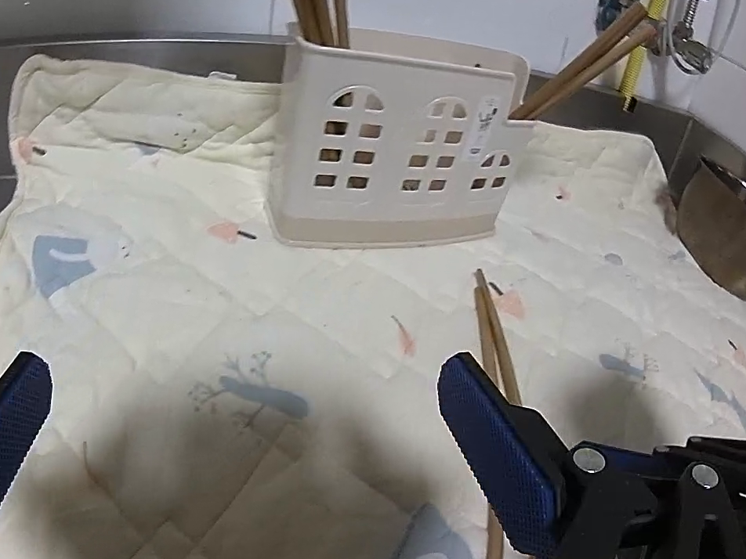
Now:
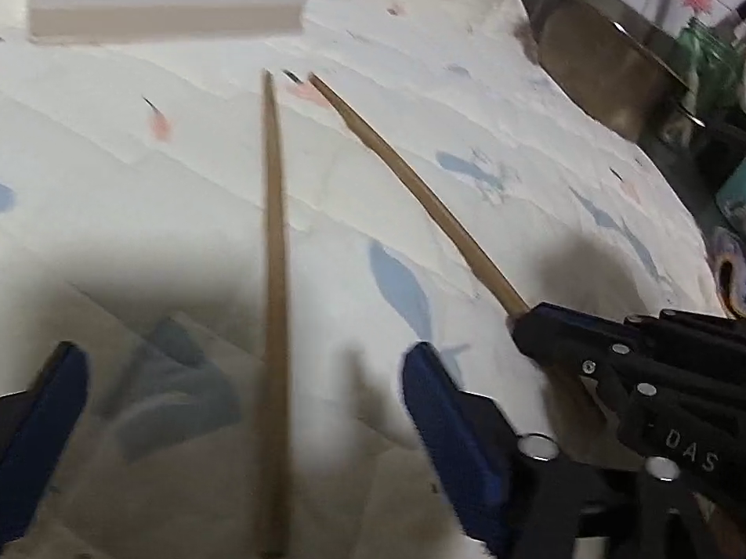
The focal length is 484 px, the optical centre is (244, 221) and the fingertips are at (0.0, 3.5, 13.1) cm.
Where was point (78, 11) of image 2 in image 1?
[325, 221]
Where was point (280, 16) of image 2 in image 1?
[482, 223]
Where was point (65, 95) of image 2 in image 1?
[326, 308]
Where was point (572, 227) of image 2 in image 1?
[692, 407]
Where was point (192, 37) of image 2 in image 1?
[413, 245]
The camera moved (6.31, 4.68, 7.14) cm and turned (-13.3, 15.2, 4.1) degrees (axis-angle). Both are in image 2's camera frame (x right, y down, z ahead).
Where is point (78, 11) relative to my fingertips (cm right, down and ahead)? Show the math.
In image 1: (325, 221)
Lens distortion: too large to triangulate
Depth ≈ 25.3 cm
Right of the camera ≈ -9.7 cm
Down from the camera ≈ -12.3 cm
From the fingertips = (right, down, depth) - fingertips = (-9.7, -12.3, 25.3) - (0.0, 3.5, 13.1) = (-9.7, -15.8, 12.2) cm
Is that point where the fingertips would close? no
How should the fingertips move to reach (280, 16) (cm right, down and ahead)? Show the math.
In image 1: (482, 223)
Lens distortion: too large to triangulate
Depth ≈ 31.3 cm
Right of the camera ≈ 2.5 cm
Down from the camera ≈ -14.2 cm
From the fingertips = (right, down, depth) - fingertips = (2.5, -14.2, 31.3) - (0.0, 3.5, 13.1) = (2.5, -17.7, 18.2) cm
Is that point where the fingertips would close? no
